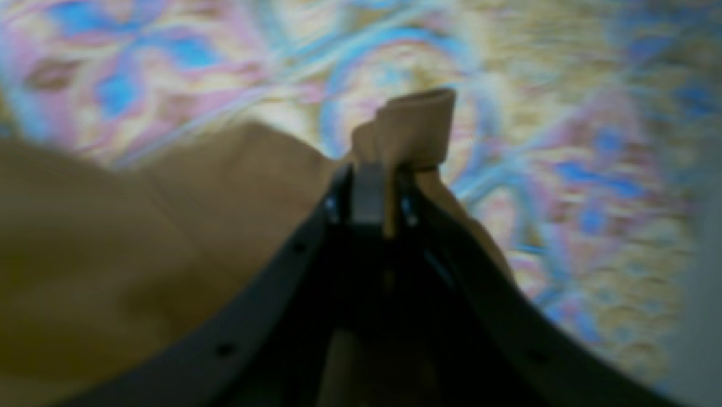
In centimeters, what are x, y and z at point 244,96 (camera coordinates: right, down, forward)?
(-5.2, -4.8, 17.3)

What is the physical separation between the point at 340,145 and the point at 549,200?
0.413 feet

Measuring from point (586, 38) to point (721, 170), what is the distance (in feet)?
0.47

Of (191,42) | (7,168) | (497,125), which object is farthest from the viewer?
(497,125)

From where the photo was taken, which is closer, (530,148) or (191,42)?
(191,42)

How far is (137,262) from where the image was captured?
0.485 feet

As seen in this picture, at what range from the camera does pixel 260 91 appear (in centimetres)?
17.5

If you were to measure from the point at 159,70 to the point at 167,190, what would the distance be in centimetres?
5.4

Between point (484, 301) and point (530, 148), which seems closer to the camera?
point (484, 301)

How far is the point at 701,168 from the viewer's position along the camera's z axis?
24.5 centimetres

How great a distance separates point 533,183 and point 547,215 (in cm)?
2.1

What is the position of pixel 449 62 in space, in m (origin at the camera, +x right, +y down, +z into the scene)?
(0.047, -0.075, 0.199)

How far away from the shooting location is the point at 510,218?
0.21m

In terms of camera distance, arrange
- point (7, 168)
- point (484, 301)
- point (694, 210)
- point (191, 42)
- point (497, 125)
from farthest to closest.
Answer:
point (694, 210) > point (497, 125) > point (191, 42) > point (7, 168) > point (484, 301)

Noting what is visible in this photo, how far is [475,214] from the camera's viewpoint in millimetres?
200

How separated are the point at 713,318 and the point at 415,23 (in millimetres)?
285

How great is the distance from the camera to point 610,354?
22.1cm

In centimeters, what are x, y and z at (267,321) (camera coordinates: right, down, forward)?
(-1.5, 2.0, 6.3)

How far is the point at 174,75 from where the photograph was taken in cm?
16.7

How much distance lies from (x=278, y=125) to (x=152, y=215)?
65 millimetres

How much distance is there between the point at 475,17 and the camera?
0.20 metres

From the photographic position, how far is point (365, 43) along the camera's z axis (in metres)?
0.19
